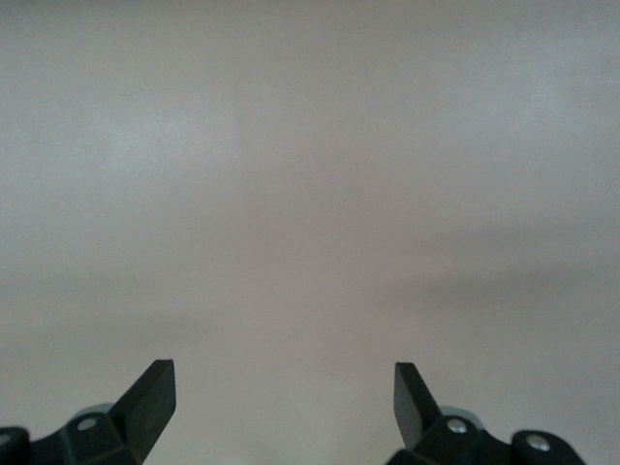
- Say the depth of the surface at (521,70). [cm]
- From the viewpoint of this photo, the surface at (521,70) is 48.1 cm away.
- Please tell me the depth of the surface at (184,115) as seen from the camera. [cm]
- The camera is separated from the surface at (184,115) by 51.5 cm.
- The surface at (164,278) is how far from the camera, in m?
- The surface at (164,278) lies at roughly 0.562 m from the camera.
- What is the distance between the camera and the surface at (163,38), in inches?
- The surface at (163,38) appears at a camera distance of 19.6 in.
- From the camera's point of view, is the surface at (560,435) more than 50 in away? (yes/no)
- no
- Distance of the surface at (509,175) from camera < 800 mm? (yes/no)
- yes
